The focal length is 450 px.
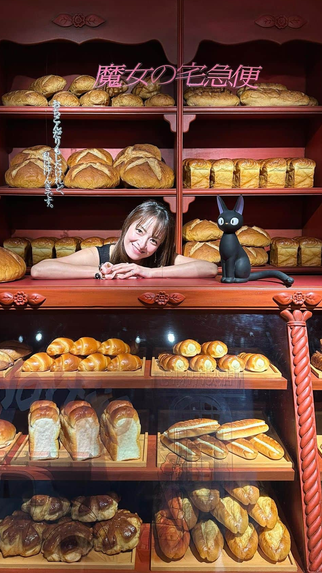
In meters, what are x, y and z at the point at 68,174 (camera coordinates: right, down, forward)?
(-0.57, -0.69, 2.77)

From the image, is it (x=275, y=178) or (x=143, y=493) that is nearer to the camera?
(x=143, y=493)

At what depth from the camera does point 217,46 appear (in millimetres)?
2942

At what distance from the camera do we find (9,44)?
9.57 feet

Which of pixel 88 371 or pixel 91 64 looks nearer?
pixel 88 371

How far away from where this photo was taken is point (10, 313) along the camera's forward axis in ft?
5.47

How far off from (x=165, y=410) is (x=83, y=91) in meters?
2.08

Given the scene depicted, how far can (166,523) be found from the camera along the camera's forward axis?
1711 mm

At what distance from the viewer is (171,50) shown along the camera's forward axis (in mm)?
2613

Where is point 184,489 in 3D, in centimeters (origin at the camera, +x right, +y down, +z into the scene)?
(9, 75, 171)

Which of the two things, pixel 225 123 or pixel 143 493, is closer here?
pixel 143 493

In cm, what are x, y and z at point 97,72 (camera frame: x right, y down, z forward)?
(-42, -142, 296)

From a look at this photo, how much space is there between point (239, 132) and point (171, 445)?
2182 millimetres

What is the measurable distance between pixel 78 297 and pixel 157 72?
181 cm

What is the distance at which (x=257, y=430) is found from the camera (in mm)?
1737

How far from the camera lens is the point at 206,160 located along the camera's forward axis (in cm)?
288

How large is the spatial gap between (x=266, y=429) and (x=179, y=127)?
1786 mm

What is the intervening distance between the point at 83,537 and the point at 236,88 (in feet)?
8.52

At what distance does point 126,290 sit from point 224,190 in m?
1.36

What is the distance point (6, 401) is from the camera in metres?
1.71

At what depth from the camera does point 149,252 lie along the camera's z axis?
2.13 metres
